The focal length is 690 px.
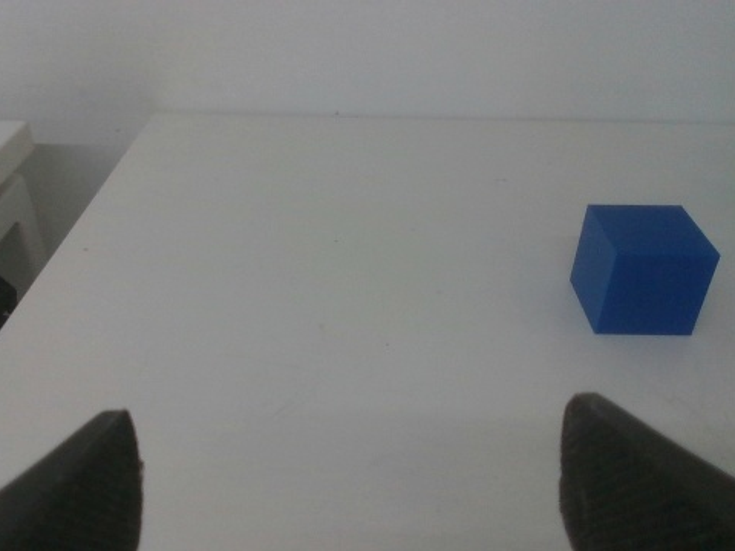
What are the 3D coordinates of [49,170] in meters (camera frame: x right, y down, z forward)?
(-0.308, -0.102, 0.664)

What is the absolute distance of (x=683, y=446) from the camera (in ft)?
1.001

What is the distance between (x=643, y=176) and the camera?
52.9cm

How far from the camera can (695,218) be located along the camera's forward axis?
0.478m

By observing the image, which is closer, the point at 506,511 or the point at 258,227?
the point at 506,511

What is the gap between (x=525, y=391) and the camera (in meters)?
0.332

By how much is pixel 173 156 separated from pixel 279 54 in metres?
0.132

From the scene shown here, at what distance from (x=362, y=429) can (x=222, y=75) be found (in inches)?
15.92

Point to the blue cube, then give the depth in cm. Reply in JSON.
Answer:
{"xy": [642, 268], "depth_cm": 34.2}

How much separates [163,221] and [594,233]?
0.273 metres

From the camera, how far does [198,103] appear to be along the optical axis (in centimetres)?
62.1

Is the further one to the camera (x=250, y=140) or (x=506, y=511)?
(x=250, y=140)

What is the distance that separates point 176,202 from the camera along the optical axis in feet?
1.592

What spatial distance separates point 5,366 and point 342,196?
0.248m

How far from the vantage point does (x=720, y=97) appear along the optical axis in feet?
1.983

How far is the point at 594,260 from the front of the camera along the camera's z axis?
368mm

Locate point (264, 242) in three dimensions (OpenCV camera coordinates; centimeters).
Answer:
(-6.6, -2.1, 44.1)

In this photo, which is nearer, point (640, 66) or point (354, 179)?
point (354, 179)
